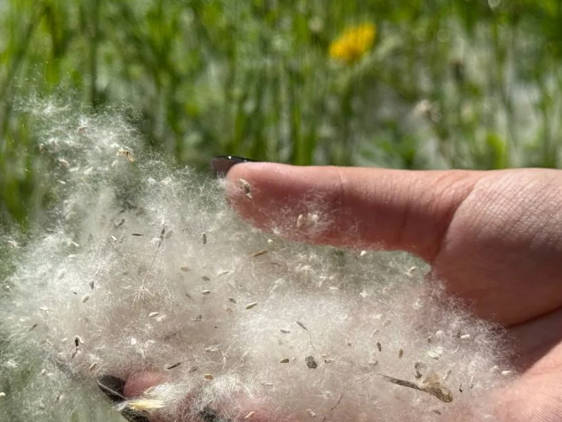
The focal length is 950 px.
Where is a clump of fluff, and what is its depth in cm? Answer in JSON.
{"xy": [220, 306], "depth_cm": 24.2}
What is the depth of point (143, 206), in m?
0.249
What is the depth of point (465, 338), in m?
0.241
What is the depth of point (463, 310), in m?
0.249
